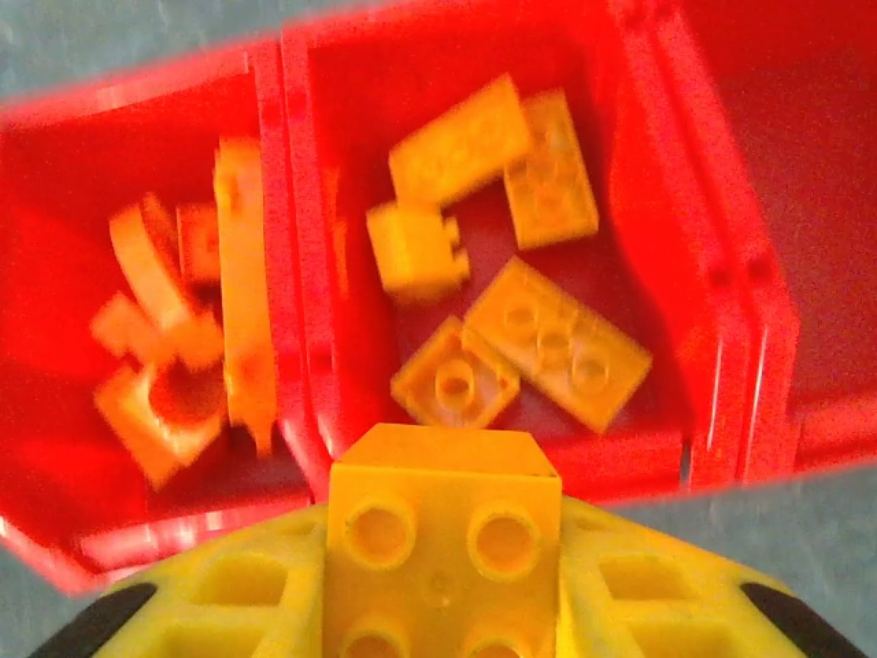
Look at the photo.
I'm curious how long the yellow lego @ (562,346) is. Answer: roughly 65 mm
Work out how far the yellow lego @ (562,346) is from the camera's viewpoint. Answer: roughly 199 mm
Does the orange lego @ (550,192) measure less than 20 mm from side to side? (Y/N) Answer: N
Hey, how wide's the yellow lego @ (562,346)? Answer: roughly 34 mm
How long is the yellow-orange lego @ (458,151)? Answer: roughly 62 mm
